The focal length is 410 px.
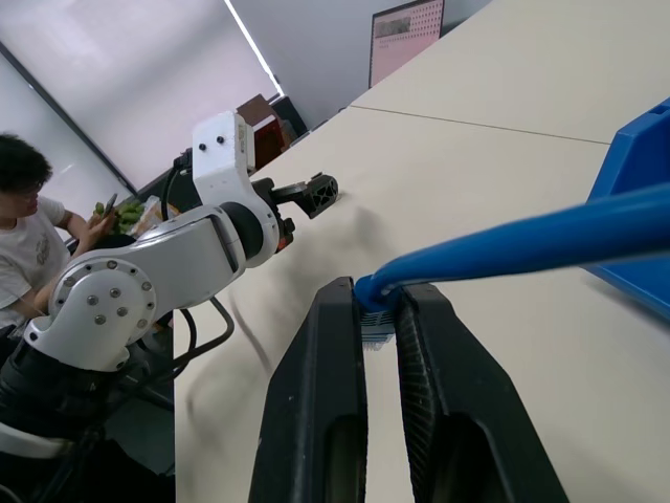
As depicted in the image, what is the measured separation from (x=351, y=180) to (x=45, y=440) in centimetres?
37.2

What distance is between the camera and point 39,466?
0.230 meters

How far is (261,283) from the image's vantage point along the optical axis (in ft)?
1.390

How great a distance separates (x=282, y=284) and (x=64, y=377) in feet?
0.667

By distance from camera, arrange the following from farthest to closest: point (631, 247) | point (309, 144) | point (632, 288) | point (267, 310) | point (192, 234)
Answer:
point (309, 144)
point (267, 310)
point (192, 234)
point (632, 288)
point (631, 247)

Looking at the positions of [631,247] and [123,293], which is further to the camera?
[123,293]

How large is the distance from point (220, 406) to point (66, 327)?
13.7cm

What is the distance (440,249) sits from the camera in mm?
62

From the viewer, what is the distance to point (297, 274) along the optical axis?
40.3cm

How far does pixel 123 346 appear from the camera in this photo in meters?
0.246

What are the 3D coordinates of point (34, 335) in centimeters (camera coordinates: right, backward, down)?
(-16.6, -23.0, 4.8)

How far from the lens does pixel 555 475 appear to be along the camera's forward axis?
0.054m

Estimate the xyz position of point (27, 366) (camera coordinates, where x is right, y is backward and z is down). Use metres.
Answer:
(-0.168, -0.229, 0.065)

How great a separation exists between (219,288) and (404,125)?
360 millimetres

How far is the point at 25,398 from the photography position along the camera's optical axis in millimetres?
228

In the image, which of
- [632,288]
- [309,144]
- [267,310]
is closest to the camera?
[632,288]

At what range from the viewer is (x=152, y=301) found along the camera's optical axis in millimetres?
246

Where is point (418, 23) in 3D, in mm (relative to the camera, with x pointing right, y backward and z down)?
(196, -905, -497)

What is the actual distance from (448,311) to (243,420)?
0.856ft

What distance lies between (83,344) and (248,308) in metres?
0.180

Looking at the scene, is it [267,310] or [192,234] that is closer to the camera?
[192,234]

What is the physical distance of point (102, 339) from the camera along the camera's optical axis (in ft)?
0.774

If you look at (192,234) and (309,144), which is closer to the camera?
(192,234)
